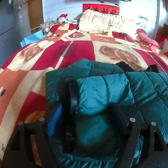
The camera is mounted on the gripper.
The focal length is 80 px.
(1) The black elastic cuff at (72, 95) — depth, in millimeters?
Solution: About 90 millimeters.
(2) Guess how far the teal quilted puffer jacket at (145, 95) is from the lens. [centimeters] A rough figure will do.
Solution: I'd estimate 9 centimeters.
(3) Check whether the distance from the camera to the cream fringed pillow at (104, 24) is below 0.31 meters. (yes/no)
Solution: no
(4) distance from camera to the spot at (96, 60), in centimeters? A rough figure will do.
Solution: 26 centimeters.
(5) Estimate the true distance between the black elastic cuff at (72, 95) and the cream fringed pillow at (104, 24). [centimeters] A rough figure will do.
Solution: Roughly 83 centimeters.
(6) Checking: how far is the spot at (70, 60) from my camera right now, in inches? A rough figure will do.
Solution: Approximately 10 inches.
